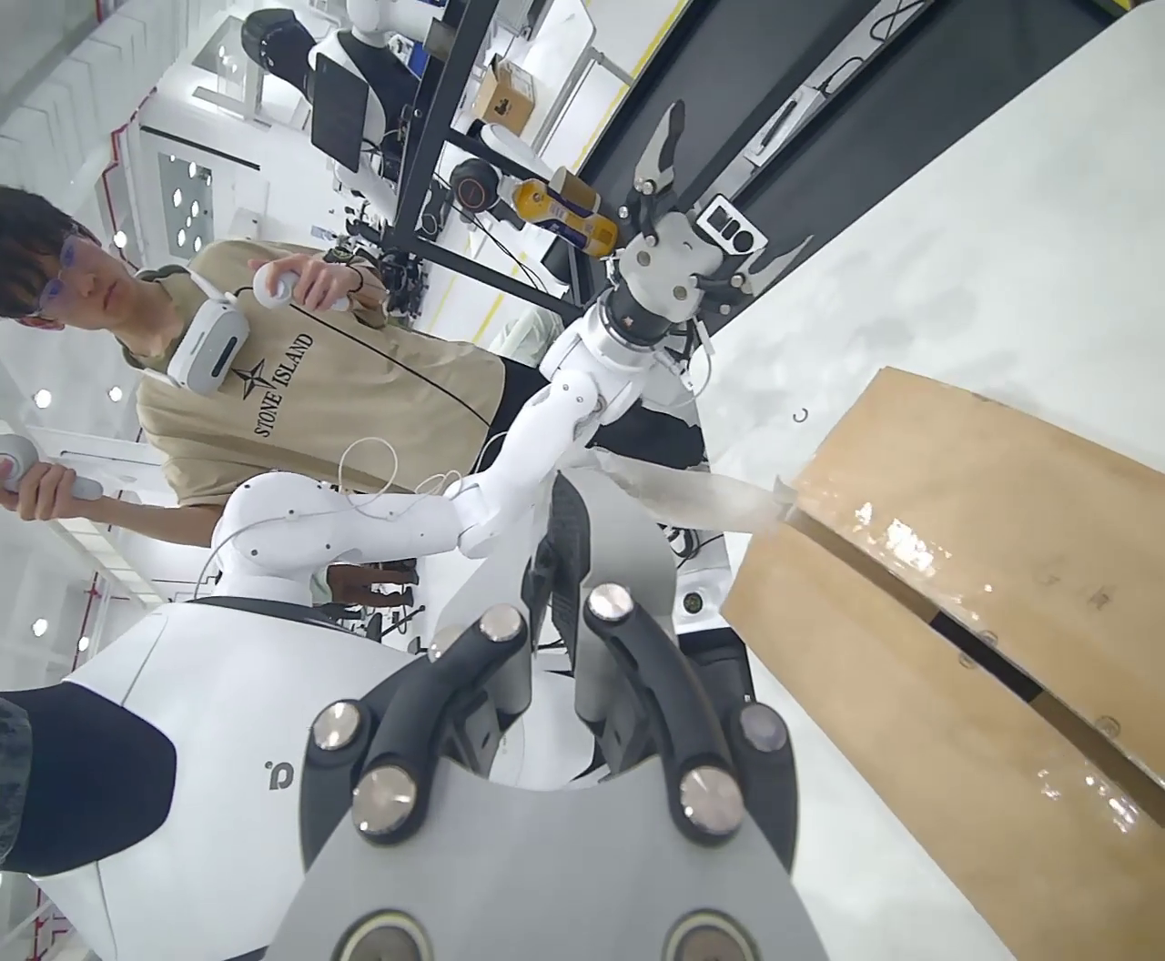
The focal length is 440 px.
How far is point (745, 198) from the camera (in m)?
0.937
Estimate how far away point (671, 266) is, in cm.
33.6
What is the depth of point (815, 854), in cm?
40.2
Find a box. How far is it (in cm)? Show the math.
Position in the image: (503, 101)
Endpoints: (481, 84), (534, 106)
Span in the image = √((534 − 481)² + (106 − 84)²) = 57 px
Real span ≈ 21.1 cm
Depth = focal length × real span / span in the image = 440 × 21.1 / 57 = 162.9 cm
